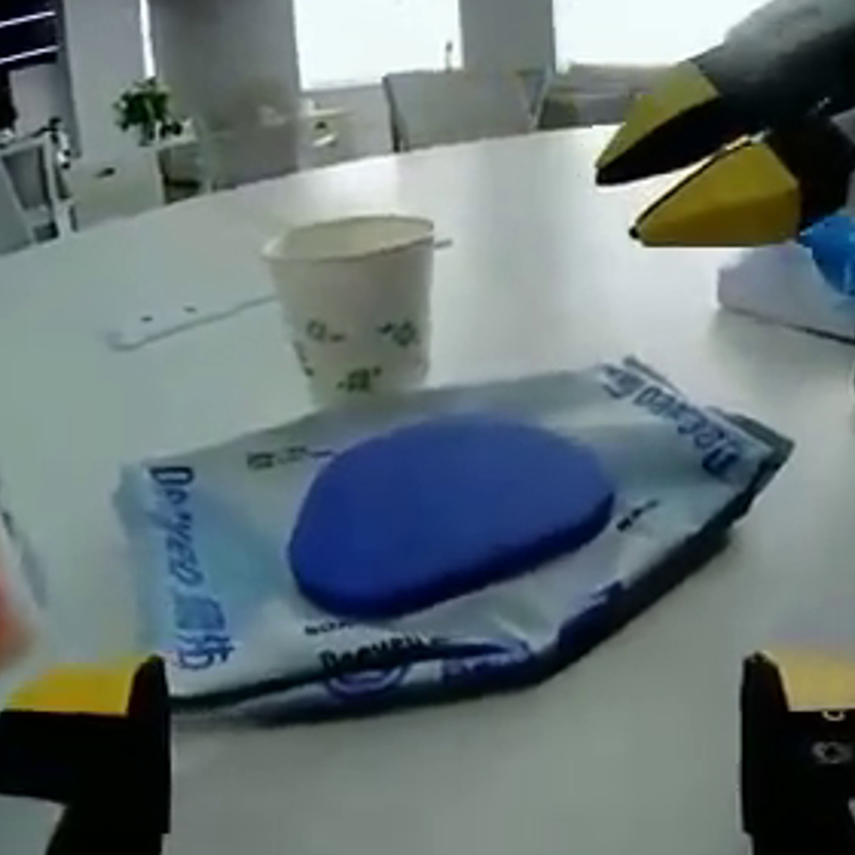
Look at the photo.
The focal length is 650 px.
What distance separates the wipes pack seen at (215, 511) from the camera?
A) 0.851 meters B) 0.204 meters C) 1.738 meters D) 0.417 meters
B)

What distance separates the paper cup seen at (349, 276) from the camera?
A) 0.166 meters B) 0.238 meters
B)

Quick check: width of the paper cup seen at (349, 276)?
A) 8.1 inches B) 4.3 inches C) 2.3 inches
C)

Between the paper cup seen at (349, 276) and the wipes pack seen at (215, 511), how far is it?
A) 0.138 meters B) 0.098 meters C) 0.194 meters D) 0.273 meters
B)

